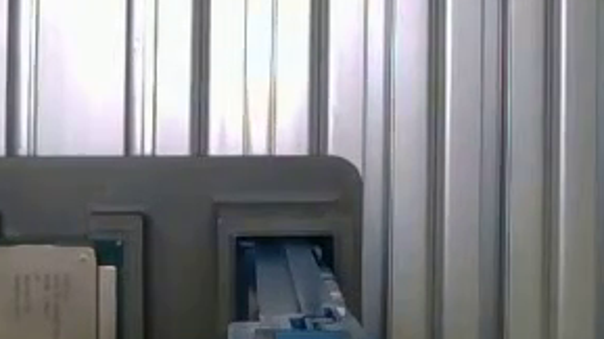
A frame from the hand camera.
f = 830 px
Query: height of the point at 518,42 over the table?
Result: 0.0 inches
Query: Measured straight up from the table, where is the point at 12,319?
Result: 0.9 inches
